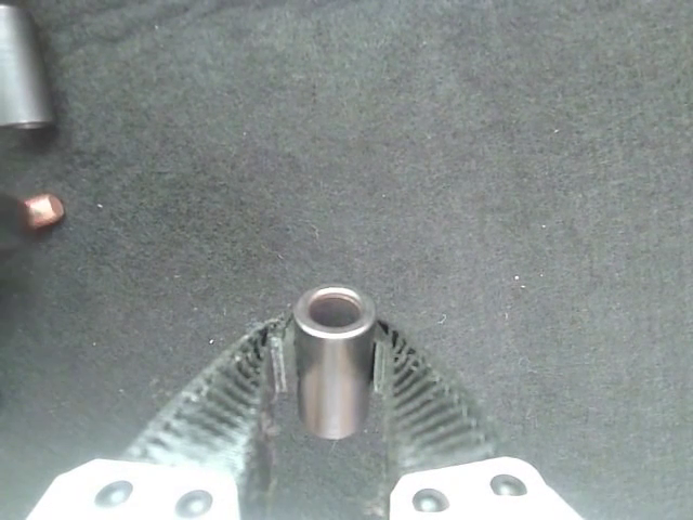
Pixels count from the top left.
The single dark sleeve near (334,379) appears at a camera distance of 11.8 centimeters.
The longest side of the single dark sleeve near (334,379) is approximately 4.1 centimeters.
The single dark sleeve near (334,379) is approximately 1.9 centimeters in width.
